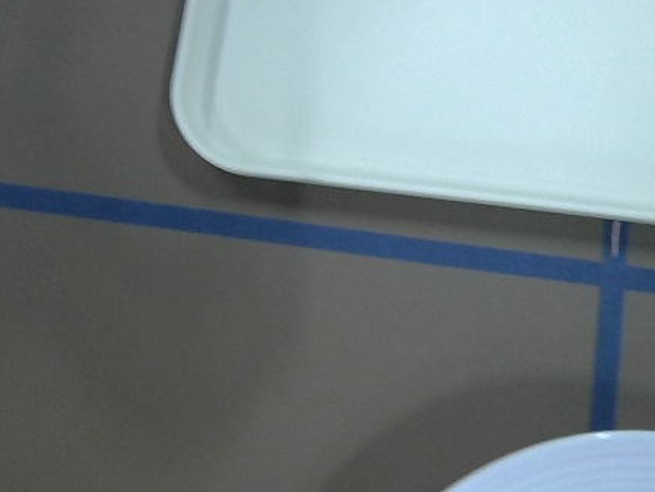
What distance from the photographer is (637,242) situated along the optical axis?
0.990ft

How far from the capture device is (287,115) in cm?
29.8

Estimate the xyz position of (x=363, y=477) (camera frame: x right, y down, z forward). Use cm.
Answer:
(1.4, 9.0, 27.5)

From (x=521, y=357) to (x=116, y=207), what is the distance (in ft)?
0.577

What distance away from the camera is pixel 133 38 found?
12.02 inches

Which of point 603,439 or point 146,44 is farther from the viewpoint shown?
point 146,44

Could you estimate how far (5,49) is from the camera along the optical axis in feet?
0.989

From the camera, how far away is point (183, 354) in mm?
280

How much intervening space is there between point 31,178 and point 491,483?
0.712 feet

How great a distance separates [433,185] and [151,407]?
0.146 metres

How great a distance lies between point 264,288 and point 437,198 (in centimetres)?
8.2

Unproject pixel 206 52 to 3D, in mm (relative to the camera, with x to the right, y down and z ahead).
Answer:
(-52, -83, 303)

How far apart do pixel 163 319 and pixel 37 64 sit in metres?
0.125

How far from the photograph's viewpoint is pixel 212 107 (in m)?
0.298

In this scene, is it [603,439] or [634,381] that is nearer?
[603,439]

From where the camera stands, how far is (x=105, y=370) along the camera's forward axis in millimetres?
277

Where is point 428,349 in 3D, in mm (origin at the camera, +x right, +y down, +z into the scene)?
(41, 42, 287)

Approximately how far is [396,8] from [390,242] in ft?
0.345

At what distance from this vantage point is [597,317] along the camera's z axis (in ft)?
0.965

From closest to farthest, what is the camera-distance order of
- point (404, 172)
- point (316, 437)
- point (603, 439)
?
point (603, 439)
point (316, 437)
point (404, 172)

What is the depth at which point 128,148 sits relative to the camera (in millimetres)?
295

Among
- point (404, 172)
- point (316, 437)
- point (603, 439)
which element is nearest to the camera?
point (603, 439)
